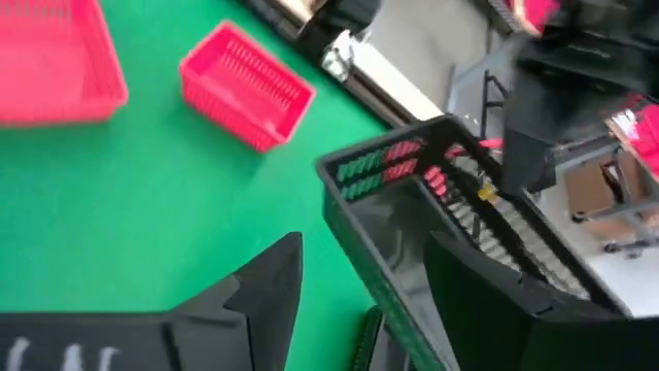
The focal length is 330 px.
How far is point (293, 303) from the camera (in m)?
0.090
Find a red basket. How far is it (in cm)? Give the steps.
Location: (243, 89)
Edge pixels: (217, 123), (271, 55)
Span in pixels = sqrt((271 - 217)**2 + (123 - 55)**2) = 87 px
Physical span ~ 11.9 cm
Distance = focal length * physical span / span in pixels = 330 * 11.9 / 87 = 45.1 cm
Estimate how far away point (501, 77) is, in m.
3.146
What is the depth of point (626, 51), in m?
0.165
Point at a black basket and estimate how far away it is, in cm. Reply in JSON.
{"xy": [385, 209], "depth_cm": 22.8}
